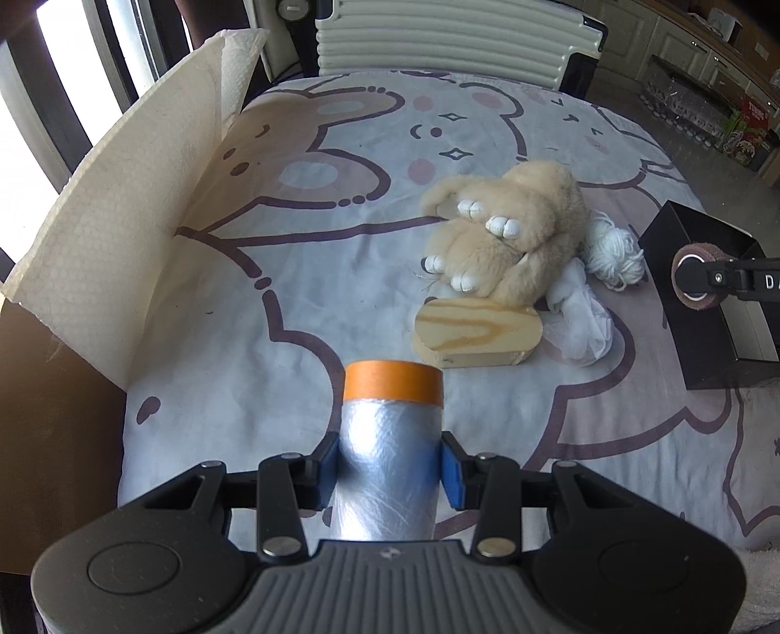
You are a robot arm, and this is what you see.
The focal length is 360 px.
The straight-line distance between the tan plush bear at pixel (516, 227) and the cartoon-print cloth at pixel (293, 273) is 18.0 cm.
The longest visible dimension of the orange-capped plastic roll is 3.8 cm.
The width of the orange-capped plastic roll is 1.5 cm.
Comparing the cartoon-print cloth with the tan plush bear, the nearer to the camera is the tan plush bear.
